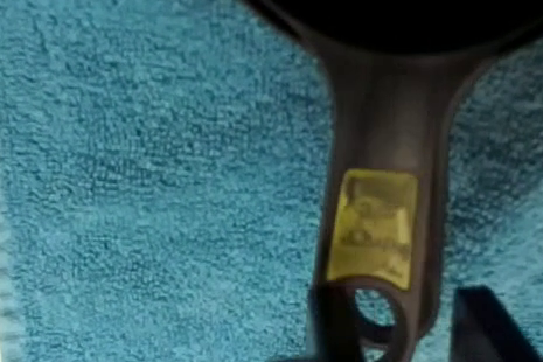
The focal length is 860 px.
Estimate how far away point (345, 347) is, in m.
0.141
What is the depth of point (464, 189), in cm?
21.1
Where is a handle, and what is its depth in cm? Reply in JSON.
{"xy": [396, 91], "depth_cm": 15.7}
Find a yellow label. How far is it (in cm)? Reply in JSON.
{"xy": [375, 202], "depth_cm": 16.6}
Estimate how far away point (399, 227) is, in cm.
16.6
